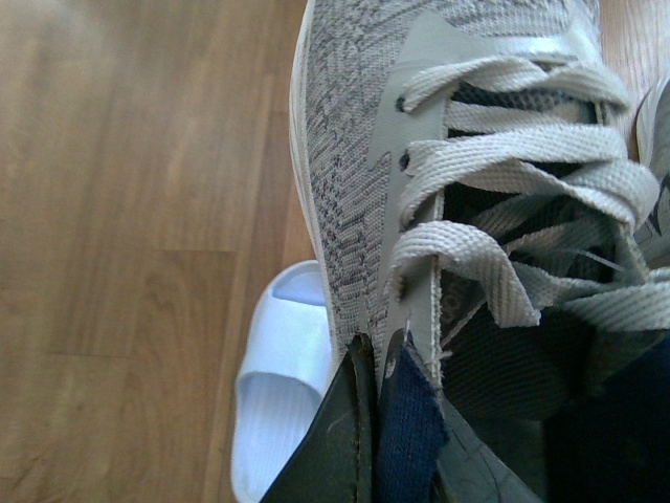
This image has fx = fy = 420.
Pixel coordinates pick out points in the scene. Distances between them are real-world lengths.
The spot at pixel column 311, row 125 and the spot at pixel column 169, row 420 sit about 0.415 m from each other.
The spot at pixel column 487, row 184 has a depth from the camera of 0.087 m.
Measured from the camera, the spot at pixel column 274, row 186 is 0.470 m away.
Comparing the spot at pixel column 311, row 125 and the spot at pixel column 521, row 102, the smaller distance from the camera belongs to the spot at pixel column 521, row 102.
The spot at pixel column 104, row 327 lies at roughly 0.481 m from the camera.
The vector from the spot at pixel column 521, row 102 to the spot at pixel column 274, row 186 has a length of 0.394 m.
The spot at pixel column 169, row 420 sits 0.437 m from the camera.
